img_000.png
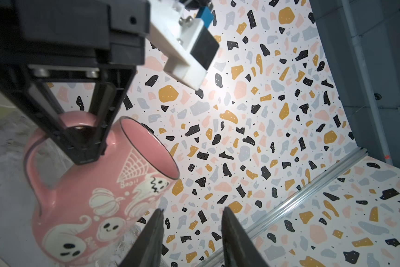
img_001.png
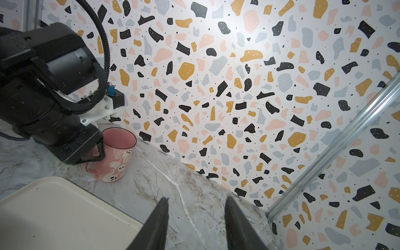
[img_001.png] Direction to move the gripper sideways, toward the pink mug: left.
